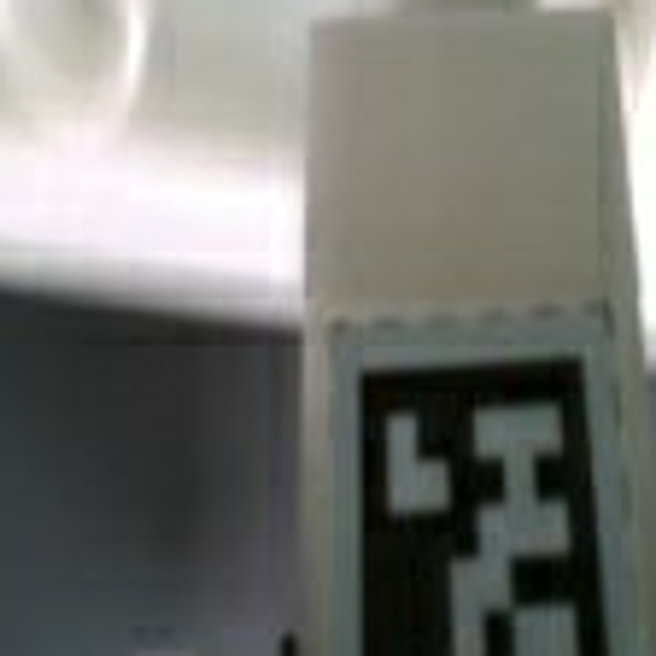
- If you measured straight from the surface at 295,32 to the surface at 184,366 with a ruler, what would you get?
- roughly 8.1 centimeters
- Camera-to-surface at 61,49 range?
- roughly 22.4 centimeters
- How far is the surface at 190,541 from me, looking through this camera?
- roughly 32.6 centimeters
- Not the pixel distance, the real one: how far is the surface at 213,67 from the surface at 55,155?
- roughly 4.1 centimeters
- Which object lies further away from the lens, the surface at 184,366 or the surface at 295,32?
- the surface at 184,366
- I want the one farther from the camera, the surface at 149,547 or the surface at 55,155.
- the surface at 149,547
